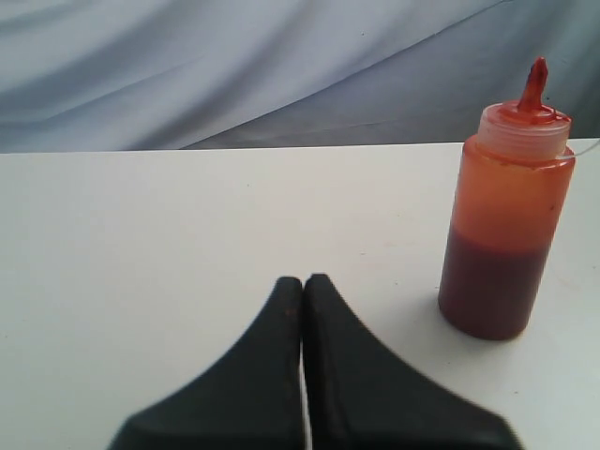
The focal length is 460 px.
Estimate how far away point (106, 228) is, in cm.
51.9
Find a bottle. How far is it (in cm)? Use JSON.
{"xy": [516, 168], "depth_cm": 29.3}
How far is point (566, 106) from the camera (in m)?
1.189
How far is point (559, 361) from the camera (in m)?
0.343
